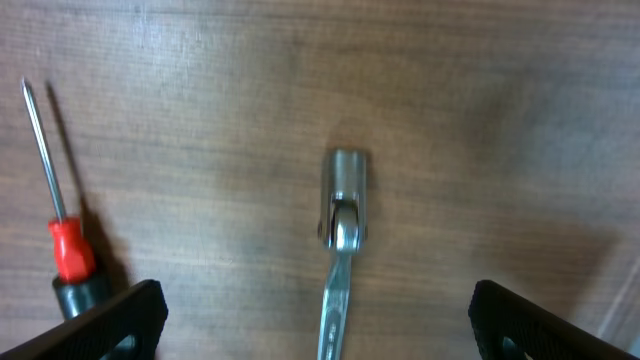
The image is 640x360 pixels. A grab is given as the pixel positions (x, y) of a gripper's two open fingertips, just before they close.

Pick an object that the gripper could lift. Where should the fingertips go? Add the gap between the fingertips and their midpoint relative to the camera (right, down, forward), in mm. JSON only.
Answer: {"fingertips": [[31, 167], [124, 301]], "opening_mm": 65, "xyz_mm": [-98, 24, 132]}

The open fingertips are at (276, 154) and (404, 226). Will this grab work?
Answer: Yes

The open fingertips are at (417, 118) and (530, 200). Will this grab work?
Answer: No

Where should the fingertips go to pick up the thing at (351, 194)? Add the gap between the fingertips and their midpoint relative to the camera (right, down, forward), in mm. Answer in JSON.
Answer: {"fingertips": [[294, 186], [392, 193]], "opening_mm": 38, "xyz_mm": [9, 3, 126]}

